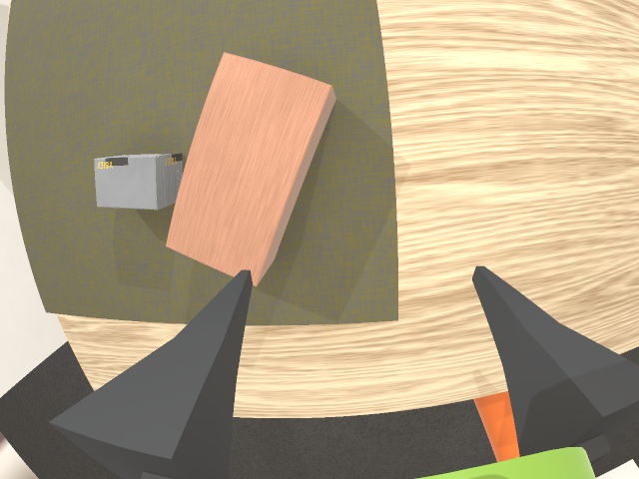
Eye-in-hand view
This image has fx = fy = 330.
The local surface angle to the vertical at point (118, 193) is 90°.
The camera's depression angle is 73°.
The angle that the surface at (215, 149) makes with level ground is 0°.
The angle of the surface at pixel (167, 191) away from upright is 0°.
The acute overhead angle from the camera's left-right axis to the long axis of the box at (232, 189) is 69°.
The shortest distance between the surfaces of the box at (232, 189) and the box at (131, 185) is 2 centimeters.
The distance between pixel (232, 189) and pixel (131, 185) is 9 centimeters.
